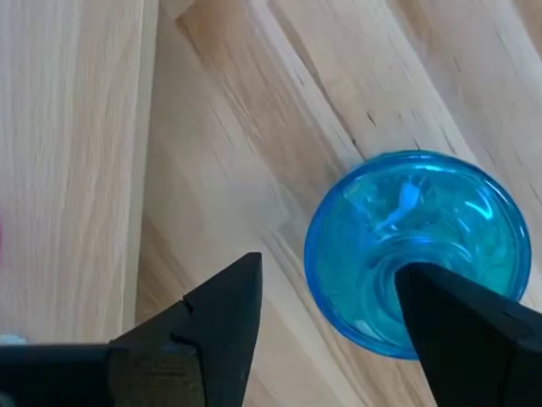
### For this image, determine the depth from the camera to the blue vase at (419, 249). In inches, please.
approximately 4.5 inches

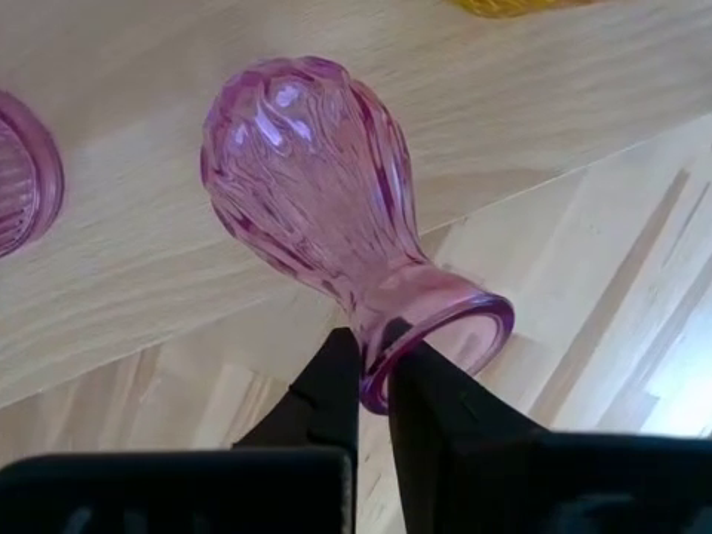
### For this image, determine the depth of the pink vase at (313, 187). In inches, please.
approximately 4.8 inches

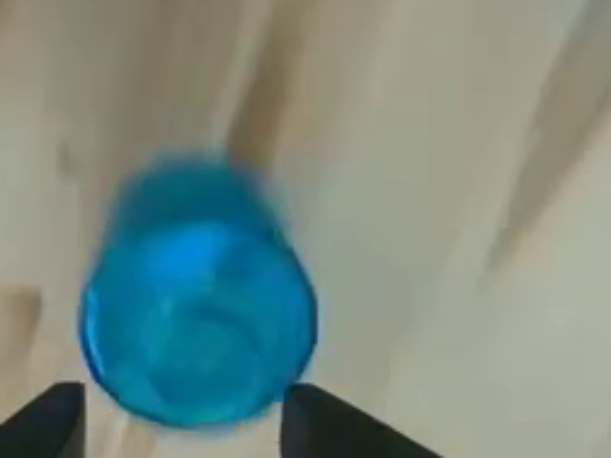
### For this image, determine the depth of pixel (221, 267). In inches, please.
approximately 7.4 inches

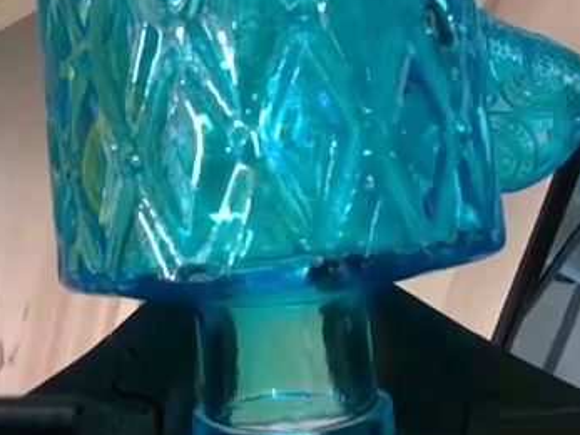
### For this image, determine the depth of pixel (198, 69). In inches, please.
approximately 2.5 inches

